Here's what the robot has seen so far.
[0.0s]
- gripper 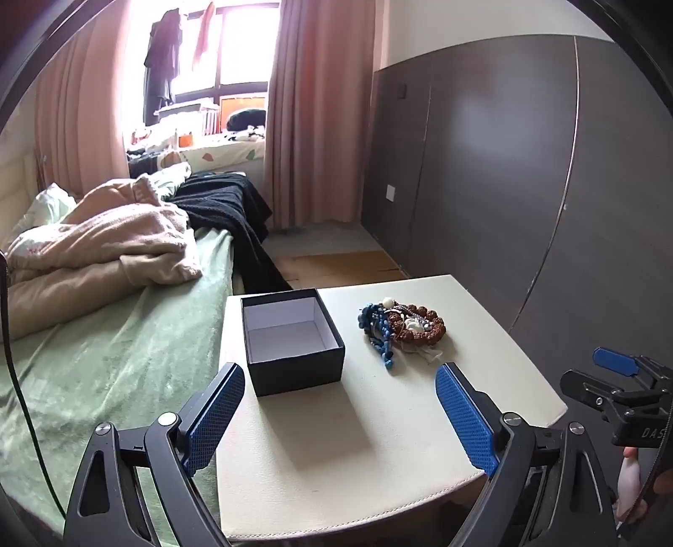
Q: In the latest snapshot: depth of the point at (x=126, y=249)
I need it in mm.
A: around 374 millimetres
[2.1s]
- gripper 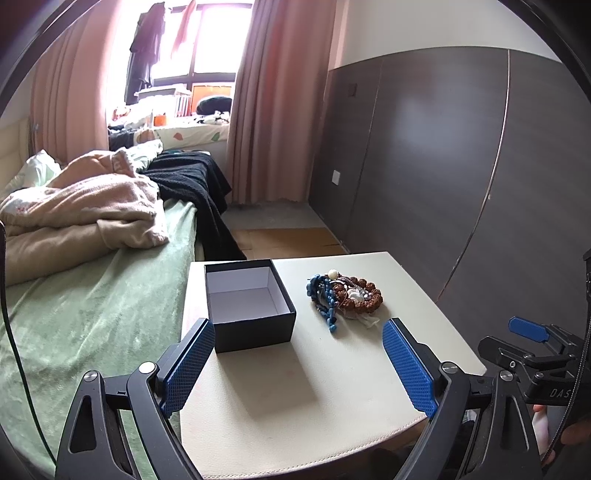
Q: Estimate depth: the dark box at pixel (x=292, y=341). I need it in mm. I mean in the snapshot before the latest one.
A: around 337 millimetres
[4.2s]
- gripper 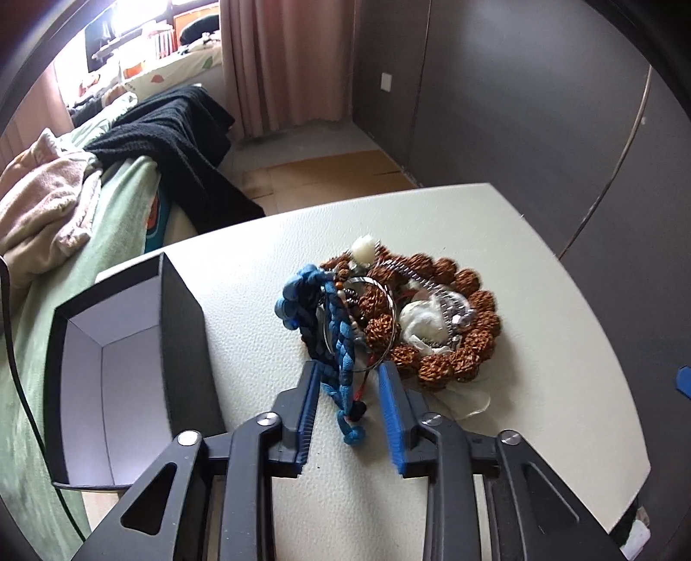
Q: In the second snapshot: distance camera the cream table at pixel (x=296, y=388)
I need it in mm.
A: around 233 millimetres
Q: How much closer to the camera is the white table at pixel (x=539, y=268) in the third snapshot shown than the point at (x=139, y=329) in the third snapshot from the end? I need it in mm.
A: 136 millimetres
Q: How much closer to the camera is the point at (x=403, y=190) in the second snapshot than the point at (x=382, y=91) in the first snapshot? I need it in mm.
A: 357 millimetres
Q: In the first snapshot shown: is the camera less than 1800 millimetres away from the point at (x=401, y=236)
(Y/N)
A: Y
